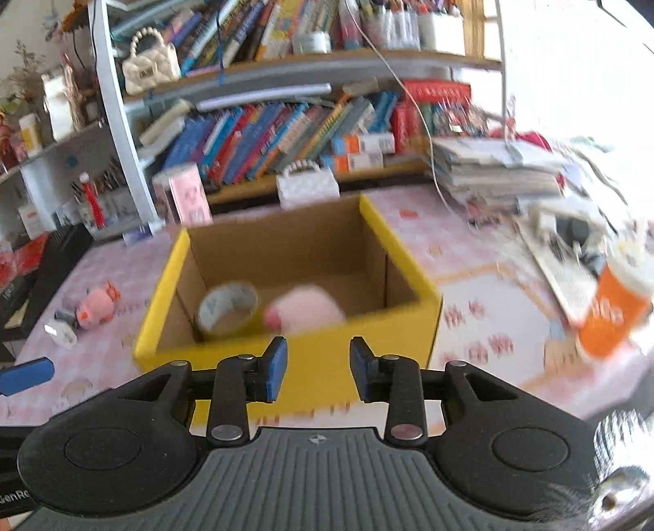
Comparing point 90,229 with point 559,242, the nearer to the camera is point 559,242.
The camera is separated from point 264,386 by 9.4 centimeters.
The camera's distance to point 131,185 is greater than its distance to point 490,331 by 28.1 centimeters.
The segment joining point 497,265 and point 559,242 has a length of 14.9 centimeters.
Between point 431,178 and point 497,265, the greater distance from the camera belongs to point 431,178.
